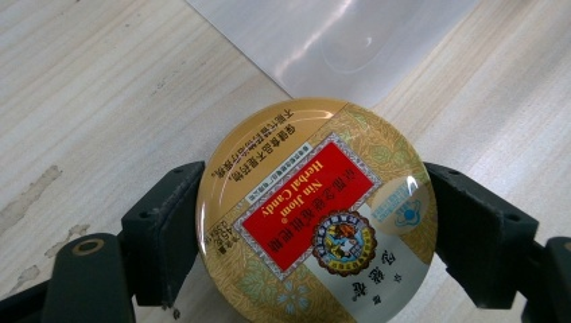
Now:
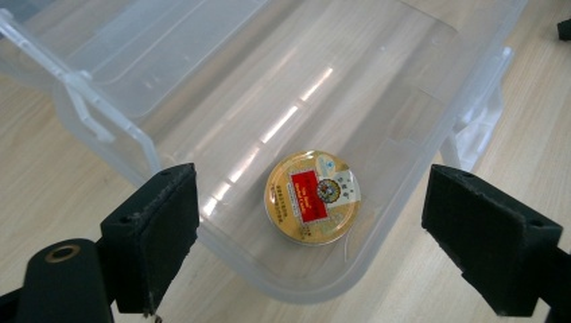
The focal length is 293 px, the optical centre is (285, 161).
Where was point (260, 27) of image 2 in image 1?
out of view
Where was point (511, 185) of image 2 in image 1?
out of view
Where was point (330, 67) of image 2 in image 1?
out of view
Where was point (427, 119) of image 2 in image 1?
out of view
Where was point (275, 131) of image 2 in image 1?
out of view
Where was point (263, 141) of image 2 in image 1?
out of view
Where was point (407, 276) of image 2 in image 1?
[518, 134]
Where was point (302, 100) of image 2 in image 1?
out of view
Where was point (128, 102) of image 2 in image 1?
out of view
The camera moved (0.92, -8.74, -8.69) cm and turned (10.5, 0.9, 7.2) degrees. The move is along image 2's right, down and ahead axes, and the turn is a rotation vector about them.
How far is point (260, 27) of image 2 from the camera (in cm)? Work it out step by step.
In image 1: out of view, so can't triangulate
Depth ≈ 30.4 cm
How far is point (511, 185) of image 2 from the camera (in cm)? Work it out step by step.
In image 1: out of view, so can't triangulate
Depth ≈ 24.6 cm
